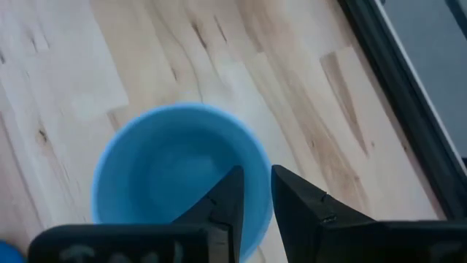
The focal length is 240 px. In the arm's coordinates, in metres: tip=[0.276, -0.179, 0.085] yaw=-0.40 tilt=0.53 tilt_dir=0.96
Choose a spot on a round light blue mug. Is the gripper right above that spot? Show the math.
Round light blue mug: pixel (179, 175)
Going straight down, the gripper lands at: (232, 171)
Error right in the picture ≈ -0.044 m
Error up in the picture ≈ -0.003 m
Picture right, in the arm's axes = (cos(yaw), sin(yaw)) = (cos(-0.40), sin(-0.40)) = (0.921, -0.389)
Picture up, in the arm's axes = (-sin(yaw), cos(yaw)) = (0.389, 0.921)
Move = error right × picture right + error up × picture up = -0.044 × (0.921, -0.389) + (-0.003) × (0.389, 0.921) = (-0.042, 0.014) m
New position = tip + move = (0.276, -0.179) + (-0.042, 0.014) = (0.234, -0.165) m
Distance to move = √((-0.042)² + 0.014²) = 0.044 m
Lined up (within 0.02 m)? 0.044 ≥ 0.02, so no
